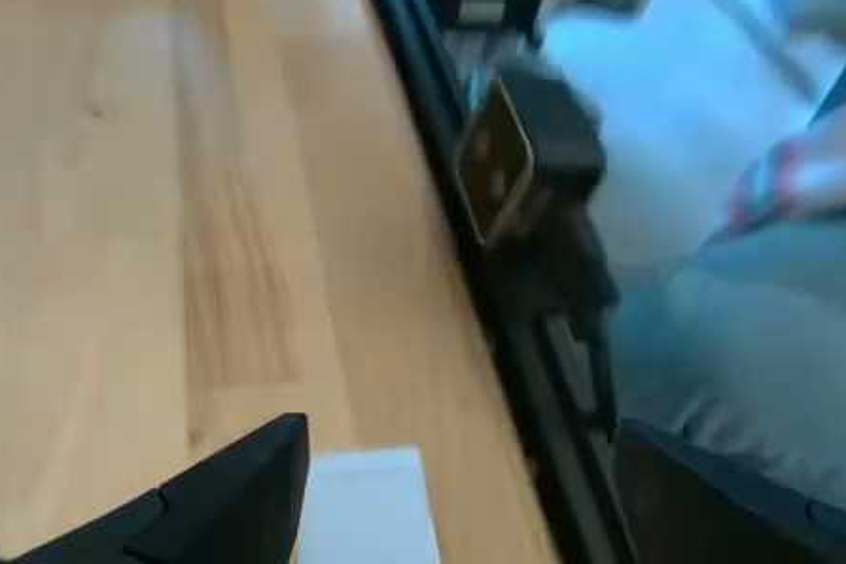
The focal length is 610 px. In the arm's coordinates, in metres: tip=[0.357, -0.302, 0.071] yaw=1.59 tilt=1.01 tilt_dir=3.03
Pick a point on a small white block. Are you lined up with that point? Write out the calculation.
Small white block: pixel (366, 555)
Where the gripper would land, going straight down: (400, 540)
Gap right in the image ≈ -0.008 m
Gap up in the image ≈ -0.004 m
Image right, in the arm's axes = (cos(yaw), sin(yaw)) = (cos(1.59), sin(1.59)) = (-0.019, 1.000)
Image up, in the arm's axes = (-sin(yaw), cos(yaw)) = (-1.000, -0.019)
Move = gap right × image right + gap up × image up = -0.008 × (-0.019, 1.000) + (-0.004) × (-1.000, -0.019) = (0.004, -0.008) m
Goal = tip + move = (0.357, -0.302) + (0.004, -0.008) = (0.361, -0.310) m
Distance to move = √(0.004² + (-0.008)²) = 0.009 m
Lined up (within 0.02 m)? 0.009 < 0.02, so yes
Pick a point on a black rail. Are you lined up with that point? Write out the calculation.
Black rail: pixel (549, 368)
Where the gripper would land, going straight down: (400, 540)
Gap right in the image ≈ 0.051 m
Gap up in the image ≈ 0.063 m
Image right, in the arm's axes = (cos(yaw), sin(yaw)) = (cos(1.59), sin(1.59)) = (-0.019, 1.000)
Image up, in the arm's axes = (-sin(yaw), cos(yaw)) = (-1.000, -0.019)
Move = gap right × image right + gap up × image up = 0.051 × (-0.019, 1.000) + 0.063 × (-1.000, -0.019) = (-0.064, 0.050) m
Goal = tip + move = (0.357, -0.302) + (-0.064, 0.050) = (0.293, -0.252) m
Distance to move = √((-0.064)² + 0.050²) = 0.081 m
Lined up (within 0.02 m)? 0.081 ≥ 0.02, so no
